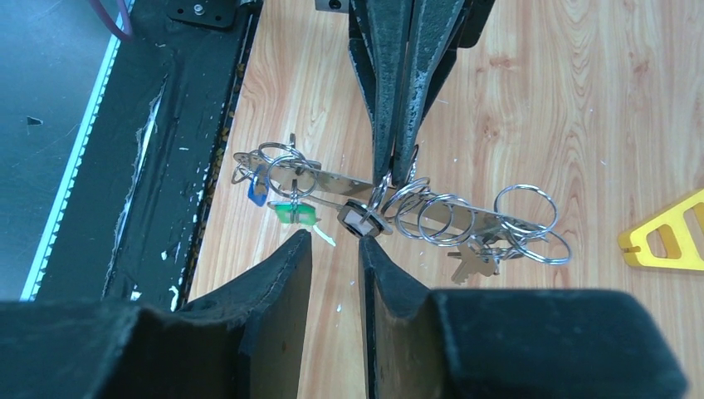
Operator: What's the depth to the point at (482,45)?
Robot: 41.9 cm.
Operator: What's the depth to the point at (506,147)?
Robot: 39.2 cm.
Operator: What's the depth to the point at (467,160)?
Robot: 38.3 cm.
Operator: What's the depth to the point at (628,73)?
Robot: 43.3 cm.
